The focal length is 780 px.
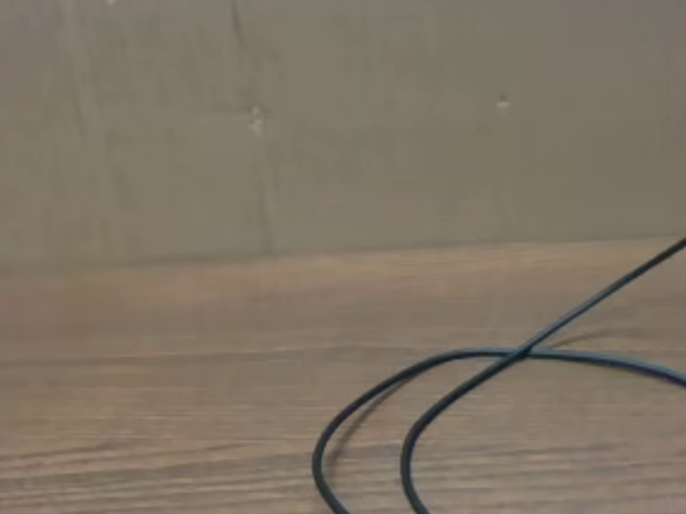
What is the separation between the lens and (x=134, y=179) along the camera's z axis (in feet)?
2.150

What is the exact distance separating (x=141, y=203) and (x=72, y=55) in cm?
13.2

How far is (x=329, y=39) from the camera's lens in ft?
1.927

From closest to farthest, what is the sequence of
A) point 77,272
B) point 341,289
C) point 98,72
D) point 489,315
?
point 489,315 → point 341,289 → point 98,72 → point 77,272

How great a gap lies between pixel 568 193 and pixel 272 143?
0.235 metres

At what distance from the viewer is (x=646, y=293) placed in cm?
52.6

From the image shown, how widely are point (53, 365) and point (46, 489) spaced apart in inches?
5.54

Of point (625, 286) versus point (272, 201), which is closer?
point (625, 286)

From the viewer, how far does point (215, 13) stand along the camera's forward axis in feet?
1.944

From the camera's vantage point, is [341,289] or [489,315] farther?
[341,289]

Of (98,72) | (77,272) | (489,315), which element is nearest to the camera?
(489,315)

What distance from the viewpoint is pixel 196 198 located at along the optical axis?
65.4cm

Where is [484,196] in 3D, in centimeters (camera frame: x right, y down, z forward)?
(11.1, -4.8, 61.6)

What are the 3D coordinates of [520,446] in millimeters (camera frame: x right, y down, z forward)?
(91, 97, 396)

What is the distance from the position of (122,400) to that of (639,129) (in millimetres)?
414

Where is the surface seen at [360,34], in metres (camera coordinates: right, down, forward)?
(0.013, -0.166, 0.583)

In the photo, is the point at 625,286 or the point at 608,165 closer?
the point at 625,286

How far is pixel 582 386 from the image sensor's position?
43.8 centimetres

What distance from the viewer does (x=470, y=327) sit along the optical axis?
0.511 m

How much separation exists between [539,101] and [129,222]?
35.5 centimetres

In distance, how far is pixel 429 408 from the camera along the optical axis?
17.11 inches

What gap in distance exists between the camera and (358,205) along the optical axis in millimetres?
635

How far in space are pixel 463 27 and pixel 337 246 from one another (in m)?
0.201
